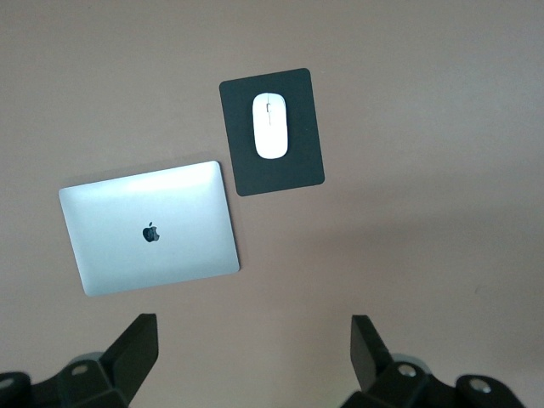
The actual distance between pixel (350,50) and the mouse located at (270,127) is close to 0.198 meters.
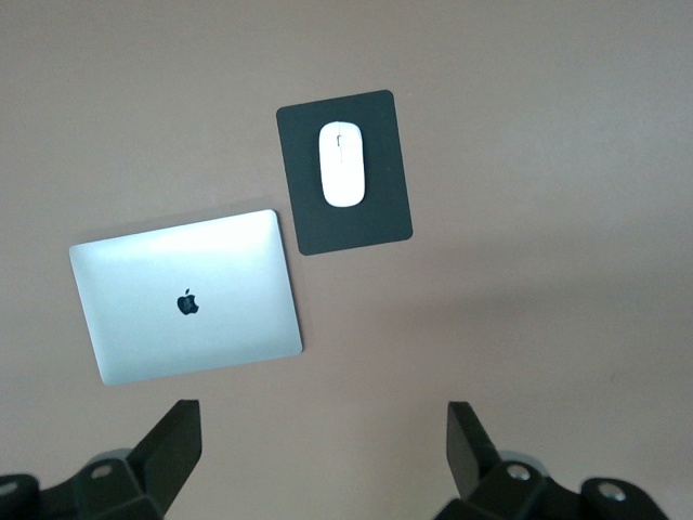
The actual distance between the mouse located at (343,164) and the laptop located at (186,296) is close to 0.291 meters.
